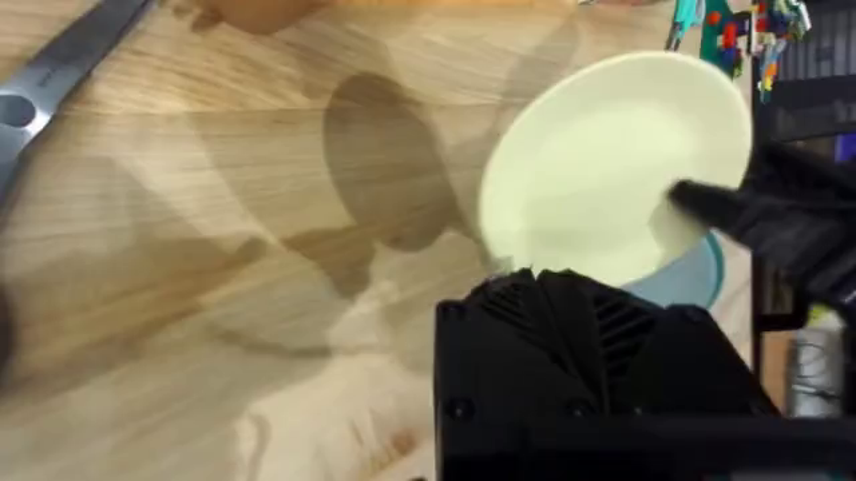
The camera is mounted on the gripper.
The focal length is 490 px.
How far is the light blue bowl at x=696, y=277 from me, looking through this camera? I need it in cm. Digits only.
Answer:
39.1
